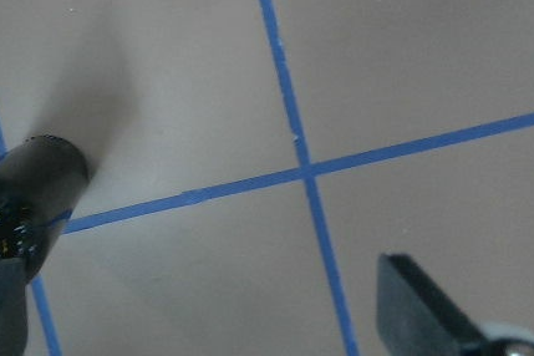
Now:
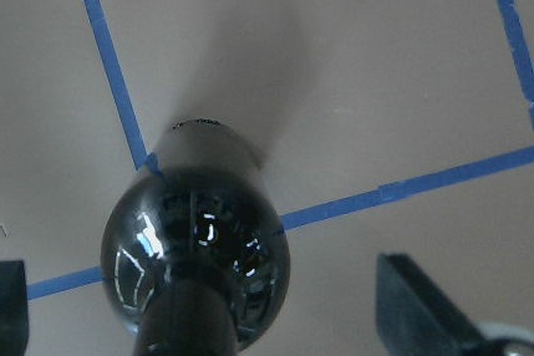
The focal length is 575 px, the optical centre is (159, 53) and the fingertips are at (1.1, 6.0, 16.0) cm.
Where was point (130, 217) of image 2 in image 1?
out of view
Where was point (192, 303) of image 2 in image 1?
out of view
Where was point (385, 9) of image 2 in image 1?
[191, 58]
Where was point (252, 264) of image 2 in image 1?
[17, 239]
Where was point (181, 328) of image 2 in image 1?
out of view
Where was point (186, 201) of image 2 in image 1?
out of view
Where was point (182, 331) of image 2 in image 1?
out of view
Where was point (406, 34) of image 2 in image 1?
[206, 78]
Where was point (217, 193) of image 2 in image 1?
[5, 195]
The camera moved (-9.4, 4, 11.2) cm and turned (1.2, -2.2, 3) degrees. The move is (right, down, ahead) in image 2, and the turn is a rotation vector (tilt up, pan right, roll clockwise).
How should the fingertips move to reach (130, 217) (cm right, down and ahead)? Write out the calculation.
In image 1: out of view, so can't triangulate
Estimated depth ≈ 21.2 cm
Right of the camera = (x - centre x) · depth / focal length = (130 - 159) · 21.2 / 575 = -1.1 cm
Down from the camera = (y - centre y) · depth / focal length = (217 - 53) · 21.2 / 575 = 6.0 cm
Offset = (right, down, depth) - fingertips = (-1.1, 6.0, 21.2) - (1.1, 6.0, 16.0) = (-2.2, 0.0, 5.2) cm
Between the fingers? no
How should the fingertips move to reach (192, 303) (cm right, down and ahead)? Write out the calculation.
In image 1: out of view, so can't triangulate
Estimated depth ≈ 16.6 cm
Right of the camera = (x - centre x) · depth / focal length = (192 - 159) · 16.6 / 575 = 1.0 cm
Down from the camera = (y - centre y) · depth / focal length = (303 - 53) · 16.6 / 575 = 7.2 cm
Offset = (right, down, depth) - fingertips = (1.0, 7.2, 16.6) - (1.1, 6.0, 16.0) = (-0.1, 1.2, 0.6) cm
Between the fingers? maybe
